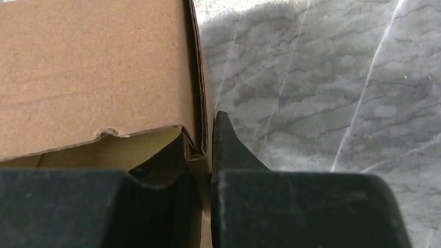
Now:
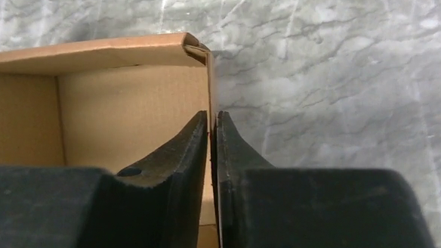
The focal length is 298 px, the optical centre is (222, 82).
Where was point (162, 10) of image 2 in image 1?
[371, 70]
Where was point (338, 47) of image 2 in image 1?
out of view
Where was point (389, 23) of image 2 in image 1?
out of view
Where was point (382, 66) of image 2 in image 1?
out of view
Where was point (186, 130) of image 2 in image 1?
on the gripper
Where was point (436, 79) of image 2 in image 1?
out of view
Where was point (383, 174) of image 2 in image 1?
on the gripper
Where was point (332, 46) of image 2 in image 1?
out of view
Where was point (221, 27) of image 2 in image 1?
out of view
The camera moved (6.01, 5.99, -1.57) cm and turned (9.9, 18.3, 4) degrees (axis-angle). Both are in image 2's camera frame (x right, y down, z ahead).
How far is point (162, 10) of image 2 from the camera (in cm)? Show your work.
Match in image 1: (371, 70)
Lens distortion: small
Without the rotation = (371, 70) rotated by (-9.9, -18.3, -4) degrees = (266, 114)
Disparity in x = 266 - 162 = 104 px
Pixels from centre = 266 - 222 = 44 px
Depth = (focal length * move right - pixels from centre * move ahead) / disparity = (298 * 6.01 - 44 * (-1.57)) / 104 = (1790.98 - (-69.08)) / 104 = 1860.06 / 104 = 17.9 cm
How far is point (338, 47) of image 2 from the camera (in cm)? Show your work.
Match in image 1: out of view, so can't triangulate
Depth by eye ~ 16.8 cm
